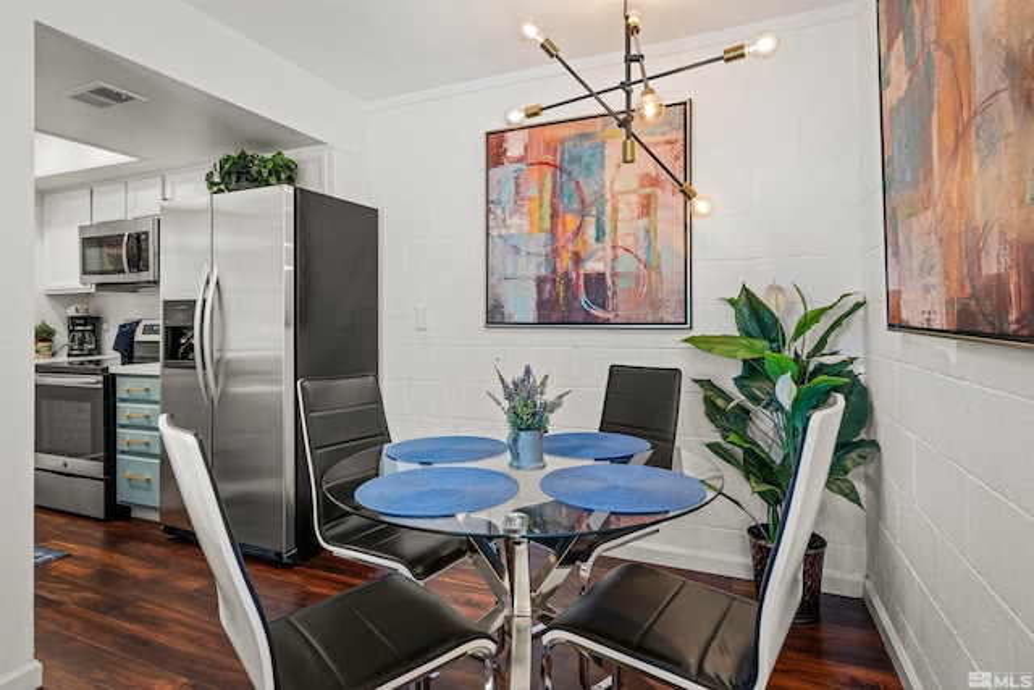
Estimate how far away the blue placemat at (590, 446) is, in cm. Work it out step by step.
Edge pixels: (543, 442), (651, 449)
Actual size ≈ 39.0 cm
Size in the image = √((651 - 543)² + (449 - 442)²) = 108 px
Focal length ≈ 590 px
Depth = focal length · actual size / size in the image = 590 · 39.0 / 108 = 213.1 cm
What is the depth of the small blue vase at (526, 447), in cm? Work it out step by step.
Edge pixels: (525, 429), (525, 470)
Actual size ≈ 12.9 cm
Size in the image = 470 - 429 = 41 px
Depth = focal length · actual size / size in the image = 590 · 12.9 / 41 = 185.6 cm
